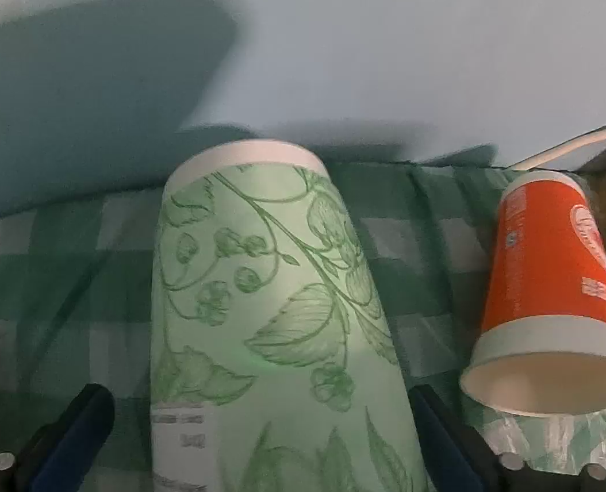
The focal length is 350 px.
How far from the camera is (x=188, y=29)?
7.8 centimetres

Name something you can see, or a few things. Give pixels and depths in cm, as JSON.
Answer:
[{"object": "green cup", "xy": [275, 356], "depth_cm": 7.6}]

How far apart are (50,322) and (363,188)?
0.519ft

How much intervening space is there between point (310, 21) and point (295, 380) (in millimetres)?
94

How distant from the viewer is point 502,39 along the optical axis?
0.100 meters

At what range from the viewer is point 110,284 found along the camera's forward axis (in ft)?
0.422

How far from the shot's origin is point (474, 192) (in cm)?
20.0

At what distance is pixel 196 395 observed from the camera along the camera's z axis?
73 mm

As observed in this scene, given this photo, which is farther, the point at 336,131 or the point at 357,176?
the point at 357,176

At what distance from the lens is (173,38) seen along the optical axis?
7.9cm

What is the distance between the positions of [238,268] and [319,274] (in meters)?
0.021

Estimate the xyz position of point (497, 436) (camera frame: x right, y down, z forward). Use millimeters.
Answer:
(112, 100, 153)

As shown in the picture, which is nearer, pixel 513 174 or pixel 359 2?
pixel 359 2

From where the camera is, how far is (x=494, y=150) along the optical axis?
0.617 feet

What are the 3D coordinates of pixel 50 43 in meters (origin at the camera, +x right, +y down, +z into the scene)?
(-0.062, -0.056, 0.063)

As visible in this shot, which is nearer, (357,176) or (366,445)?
(366,445)

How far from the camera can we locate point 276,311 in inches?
3.24

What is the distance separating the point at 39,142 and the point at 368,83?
118 mm
